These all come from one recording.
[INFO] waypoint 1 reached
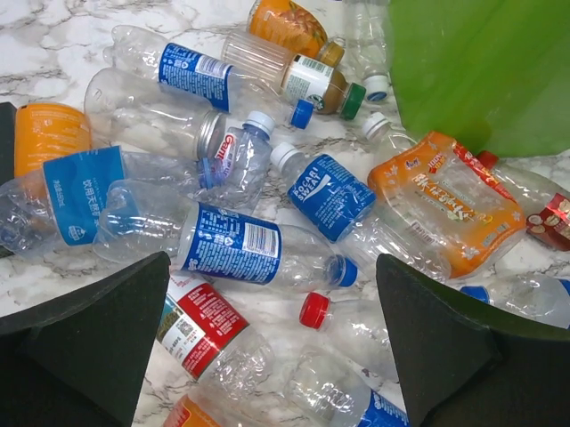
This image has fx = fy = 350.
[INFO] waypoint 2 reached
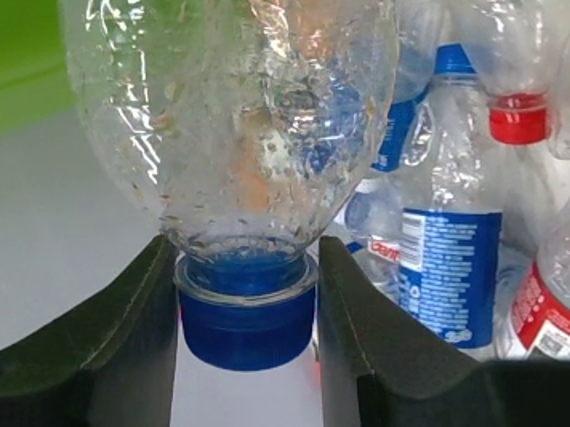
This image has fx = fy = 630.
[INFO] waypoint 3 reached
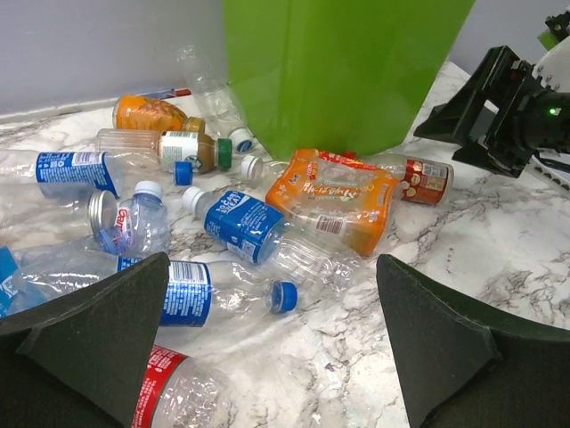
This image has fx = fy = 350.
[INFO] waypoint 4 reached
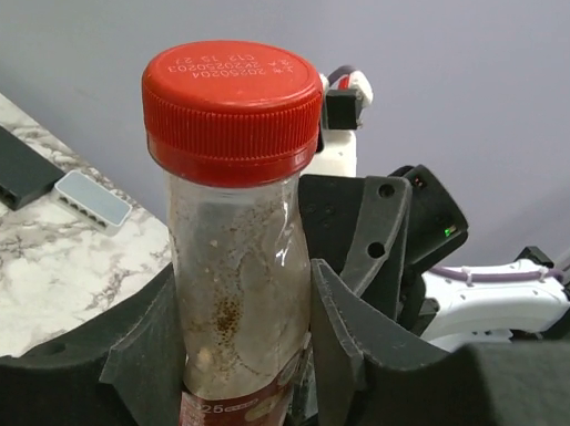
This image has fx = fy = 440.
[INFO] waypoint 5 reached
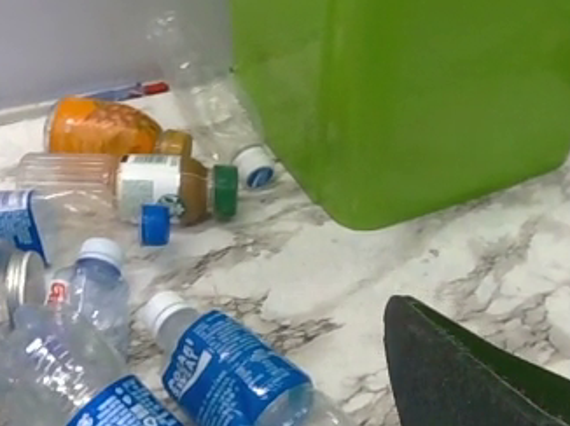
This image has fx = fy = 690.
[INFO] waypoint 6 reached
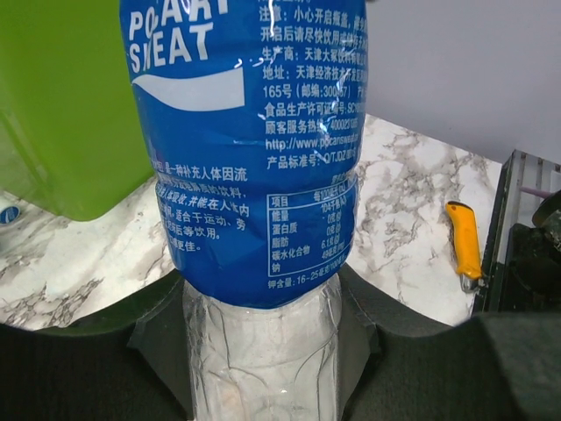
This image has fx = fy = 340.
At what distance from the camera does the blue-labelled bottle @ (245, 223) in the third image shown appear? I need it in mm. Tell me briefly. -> That's 362 mm.
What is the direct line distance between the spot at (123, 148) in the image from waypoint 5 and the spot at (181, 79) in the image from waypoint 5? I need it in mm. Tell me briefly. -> 127 mm
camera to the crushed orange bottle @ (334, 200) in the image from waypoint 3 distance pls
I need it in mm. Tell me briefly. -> Approximately 406 mm.
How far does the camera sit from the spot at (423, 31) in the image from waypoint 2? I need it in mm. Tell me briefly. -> Somewhere near 369 mm.
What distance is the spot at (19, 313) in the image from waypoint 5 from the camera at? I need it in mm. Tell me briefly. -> Its depth is about 405 mm.
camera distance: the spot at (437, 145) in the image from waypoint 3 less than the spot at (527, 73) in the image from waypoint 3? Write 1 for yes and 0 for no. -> 0
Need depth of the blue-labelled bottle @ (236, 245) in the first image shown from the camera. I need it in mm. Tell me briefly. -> Roughly 280 mm.
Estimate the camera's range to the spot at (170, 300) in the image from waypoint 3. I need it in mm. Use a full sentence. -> The camera is 282 mm from the spot at (170, 300) in the image from waypoint 3.
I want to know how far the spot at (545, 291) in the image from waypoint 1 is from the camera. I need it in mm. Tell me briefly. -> It's 348 mm away.
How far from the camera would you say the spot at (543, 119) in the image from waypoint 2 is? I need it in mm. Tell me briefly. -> Roughly 311 mm from the viewpoint.
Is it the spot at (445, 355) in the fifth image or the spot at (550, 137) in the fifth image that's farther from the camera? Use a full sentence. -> The farther one is the spot at (550, 137) in the fifth image.
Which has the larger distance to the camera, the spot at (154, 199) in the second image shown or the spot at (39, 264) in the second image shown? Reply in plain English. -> The spot at (39, 264) in the second image shown, I'd say.
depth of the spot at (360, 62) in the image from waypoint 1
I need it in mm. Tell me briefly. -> Looks like 456 mm.
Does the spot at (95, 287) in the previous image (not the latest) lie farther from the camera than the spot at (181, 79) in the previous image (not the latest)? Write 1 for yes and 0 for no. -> 0
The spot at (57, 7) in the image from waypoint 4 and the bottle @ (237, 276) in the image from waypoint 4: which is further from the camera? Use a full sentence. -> The more distant is the spot at (57, 7) in the image from waypoint 4.
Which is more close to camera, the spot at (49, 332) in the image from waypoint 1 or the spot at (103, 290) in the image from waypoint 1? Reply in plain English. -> The spot at (49, 332) in the image from waypoint 1, I think.
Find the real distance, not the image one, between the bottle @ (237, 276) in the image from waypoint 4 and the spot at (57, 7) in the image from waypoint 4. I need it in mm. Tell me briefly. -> approx 742 mm
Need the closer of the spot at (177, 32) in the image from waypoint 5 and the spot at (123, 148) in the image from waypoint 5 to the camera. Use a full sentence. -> The spot at (123, 148) in the image from waypoint 5 is nearer the lens.
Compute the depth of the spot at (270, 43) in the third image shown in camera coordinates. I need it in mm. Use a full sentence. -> The camera is 399 mm from the spot at (270, 43) in the third image shown.
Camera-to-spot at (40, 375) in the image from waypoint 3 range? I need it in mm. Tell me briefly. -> 72 mm, roughly.
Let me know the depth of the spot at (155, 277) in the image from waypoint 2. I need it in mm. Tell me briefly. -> Roughly 116 mm.
